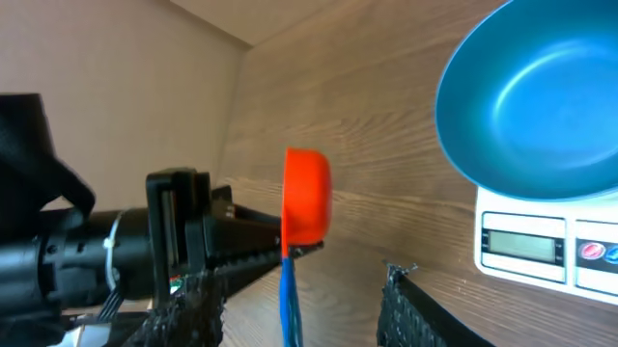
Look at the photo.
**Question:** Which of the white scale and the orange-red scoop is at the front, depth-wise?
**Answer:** The orange-red scoop

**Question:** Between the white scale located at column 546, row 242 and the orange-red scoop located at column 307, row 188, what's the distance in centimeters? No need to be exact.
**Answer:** 23 centimeters

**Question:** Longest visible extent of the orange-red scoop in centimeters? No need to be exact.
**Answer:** 6 centimeters

